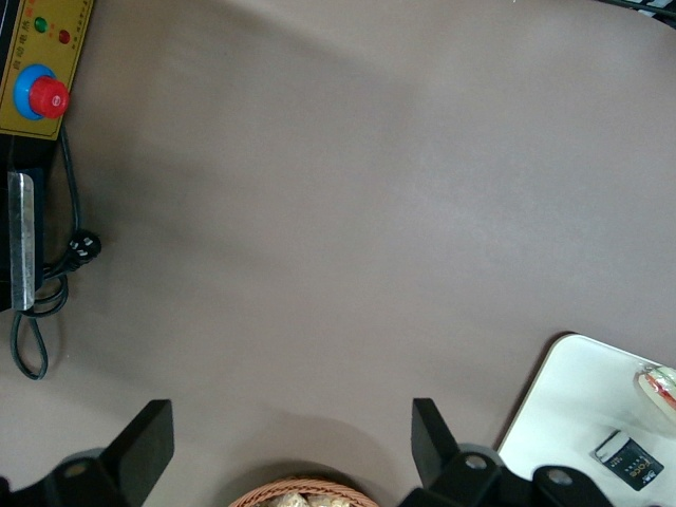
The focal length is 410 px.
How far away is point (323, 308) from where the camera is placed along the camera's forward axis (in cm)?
52.3

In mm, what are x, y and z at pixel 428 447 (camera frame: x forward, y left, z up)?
(115, -25, -53)

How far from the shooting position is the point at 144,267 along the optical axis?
52.0 centimetres

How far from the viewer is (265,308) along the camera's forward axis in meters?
0.53

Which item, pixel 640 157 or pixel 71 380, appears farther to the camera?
pixel 71 380

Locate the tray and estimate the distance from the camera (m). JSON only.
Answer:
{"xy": [592, 401], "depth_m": 0.528}

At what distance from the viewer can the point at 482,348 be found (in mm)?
526

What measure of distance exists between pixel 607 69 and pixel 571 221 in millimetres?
175

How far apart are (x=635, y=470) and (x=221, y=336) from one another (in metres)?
0.56

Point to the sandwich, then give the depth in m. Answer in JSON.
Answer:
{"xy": [660, 386], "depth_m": 0.485}

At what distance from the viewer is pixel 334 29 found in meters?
0.47

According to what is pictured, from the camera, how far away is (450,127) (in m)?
0.48

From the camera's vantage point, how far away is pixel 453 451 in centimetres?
10.3

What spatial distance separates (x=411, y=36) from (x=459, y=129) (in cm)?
11.8

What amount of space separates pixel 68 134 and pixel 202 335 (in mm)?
294

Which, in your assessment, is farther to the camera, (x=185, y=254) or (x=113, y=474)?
(x=185, y=254)

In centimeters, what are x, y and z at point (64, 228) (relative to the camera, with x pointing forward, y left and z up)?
(51.4, 34.9, 3.8)

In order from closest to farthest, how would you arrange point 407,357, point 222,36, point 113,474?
1. point 113,474
2. point 222,36
3. point 407,357

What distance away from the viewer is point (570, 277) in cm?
50.6
